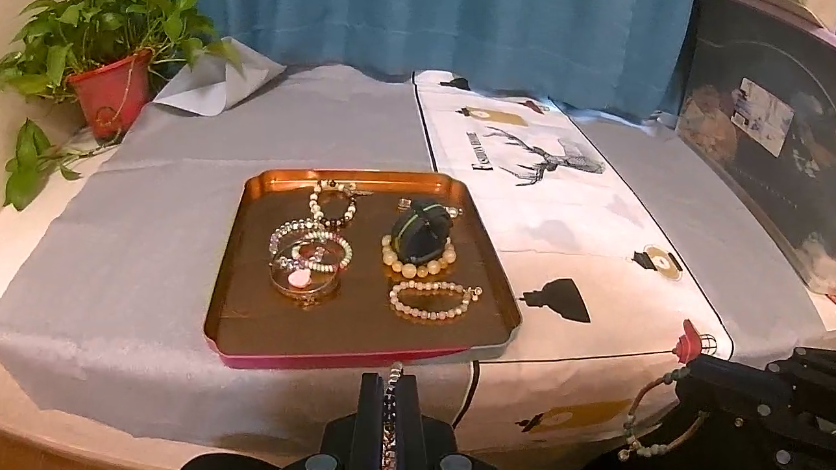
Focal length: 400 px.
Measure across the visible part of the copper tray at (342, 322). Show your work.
Real size ≈ 25.6 cm
Opposite edges: (220, 269), (502, 269)
Apparent size = 502 - 220 = 282 px
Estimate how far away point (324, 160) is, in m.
0.496
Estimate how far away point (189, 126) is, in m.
0.563
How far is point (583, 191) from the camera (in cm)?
50.3
